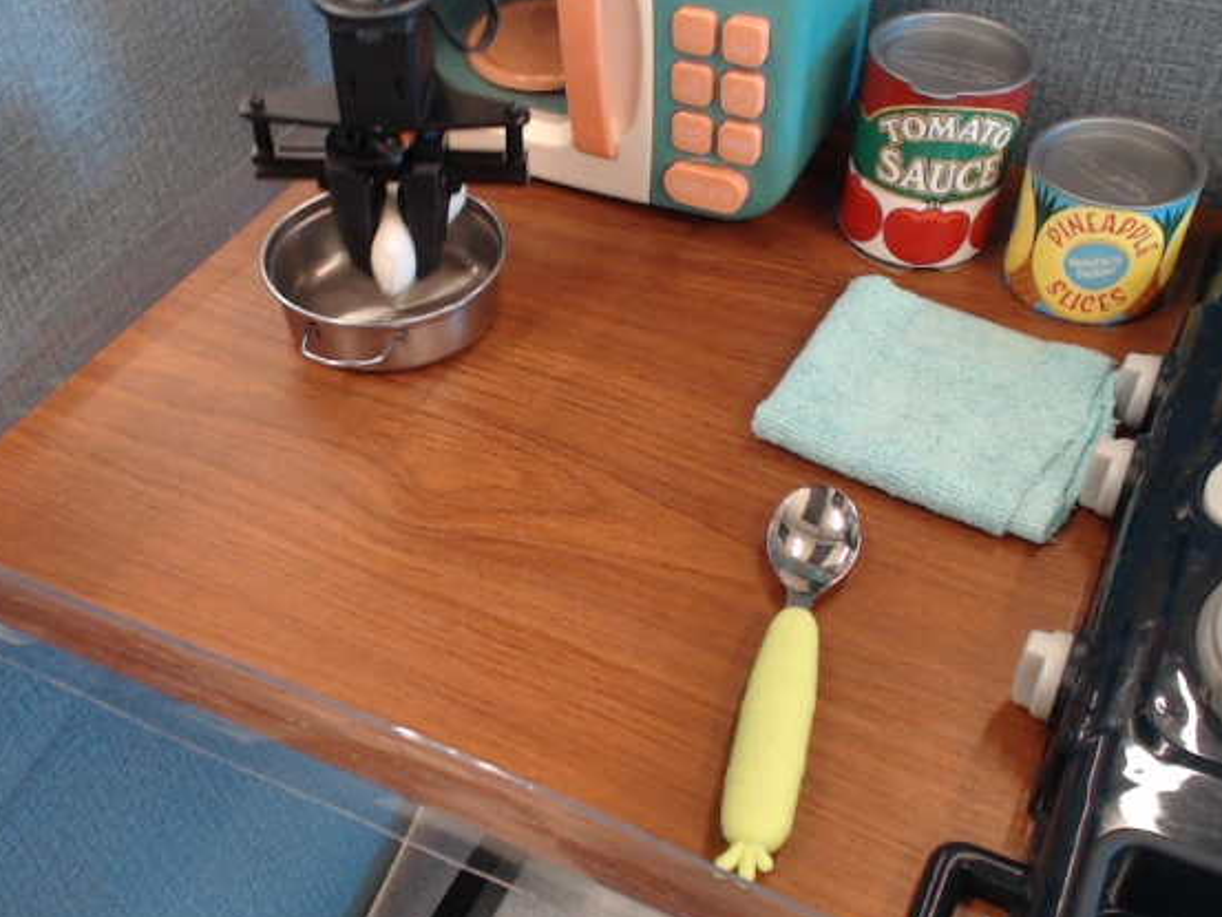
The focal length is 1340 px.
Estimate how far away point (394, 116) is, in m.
0.470
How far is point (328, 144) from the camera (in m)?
0.485
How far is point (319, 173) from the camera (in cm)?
49.5
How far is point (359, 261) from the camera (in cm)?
51.4
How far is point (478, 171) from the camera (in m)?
0.494
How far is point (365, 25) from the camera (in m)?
0.437
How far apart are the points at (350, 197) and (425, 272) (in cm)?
4.2
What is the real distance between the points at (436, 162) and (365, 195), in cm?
3.1
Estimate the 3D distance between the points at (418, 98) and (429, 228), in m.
0.051
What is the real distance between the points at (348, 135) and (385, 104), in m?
0.028
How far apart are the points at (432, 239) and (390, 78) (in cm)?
6.5
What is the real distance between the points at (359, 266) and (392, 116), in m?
0.067
